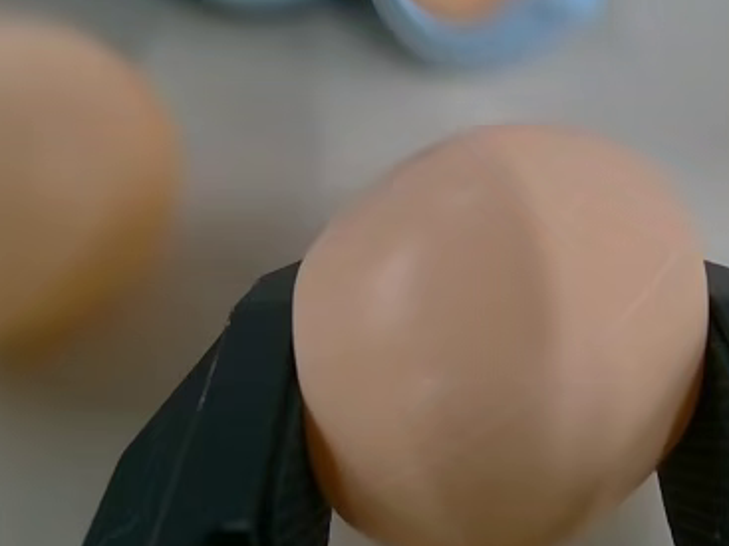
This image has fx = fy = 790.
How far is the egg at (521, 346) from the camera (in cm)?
7.3
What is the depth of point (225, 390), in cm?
6.7
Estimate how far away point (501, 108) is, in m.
0.16
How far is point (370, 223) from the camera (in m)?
0.07
